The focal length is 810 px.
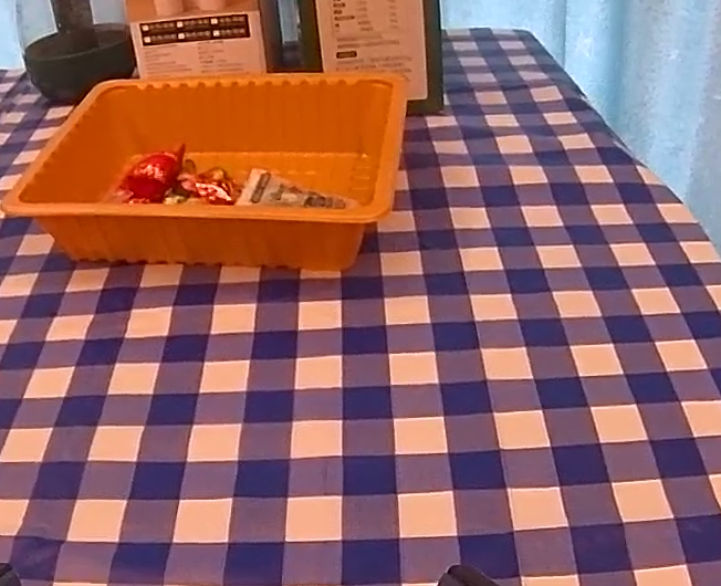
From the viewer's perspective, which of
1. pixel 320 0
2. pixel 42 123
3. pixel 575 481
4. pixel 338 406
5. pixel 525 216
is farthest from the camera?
pixel 42 123

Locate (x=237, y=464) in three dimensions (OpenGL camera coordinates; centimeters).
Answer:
(-6.4, -9.0, -42.4)

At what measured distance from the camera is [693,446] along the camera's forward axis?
0.421 m

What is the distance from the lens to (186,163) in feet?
2.138

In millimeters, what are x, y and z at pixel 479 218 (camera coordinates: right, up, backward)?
(89, 56, -610)

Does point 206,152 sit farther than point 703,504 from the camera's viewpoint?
Yes

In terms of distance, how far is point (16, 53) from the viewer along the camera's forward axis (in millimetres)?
1178

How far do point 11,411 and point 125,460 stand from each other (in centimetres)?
9.0

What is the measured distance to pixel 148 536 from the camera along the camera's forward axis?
0.385 m

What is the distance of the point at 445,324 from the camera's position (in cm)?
51.5

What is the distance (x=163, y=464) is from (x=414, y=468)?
13.3 cm

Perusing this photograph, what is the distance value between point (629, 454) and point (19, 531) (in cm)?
32.3

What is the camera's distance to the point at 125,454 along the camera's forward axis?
431 mm

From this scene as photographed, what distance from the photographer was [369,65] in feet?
2.381

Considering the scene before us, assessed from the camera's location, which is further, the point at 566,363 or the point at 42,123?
the point at 42,123

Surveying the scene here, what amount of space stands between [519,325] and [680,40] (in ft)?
2.116

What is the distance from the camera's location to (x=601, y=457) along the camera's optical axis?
1.377 ft
